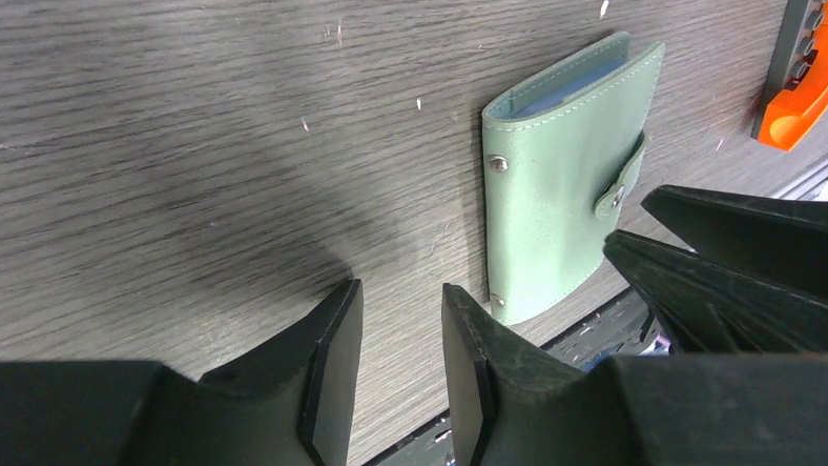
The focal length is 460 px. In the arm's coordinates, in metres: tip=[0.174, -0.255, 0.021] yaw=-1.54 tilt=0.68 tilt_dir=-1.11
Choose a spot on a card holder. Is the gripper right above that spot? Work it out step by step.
Card holder: pixel (563, 138)
Spot straight below the gripper: (380, 274)
Offset right in the picture ≈ 0.058 m
Offset up in the picture ≈ 0.042 m
Picture right, in the arm's axes = (cos(yaw), sin(yaw)) = (cos(-1.54), sin(-1.54)) = (0.031, -1.000)
Picture up, in the arm's axes = (-sin(yaw), cos(yaw)) = (1.000, 0.031)
Move = offset right × picture right + offset up × picture up = 0.058 × (0.031, -1.000) + 0.042 × (1.000, 0.031) = (0.044, -0.057) m
Goal = tip + move = (0.174, -0.255) + (0.044, -0.057) = (0.218, -0.312) m
Length of the move = √(0.044² + (-0.057)²) = 0.072 m
Lined up (within 0.02 m)? 0.072 ≥ 0.02, so no
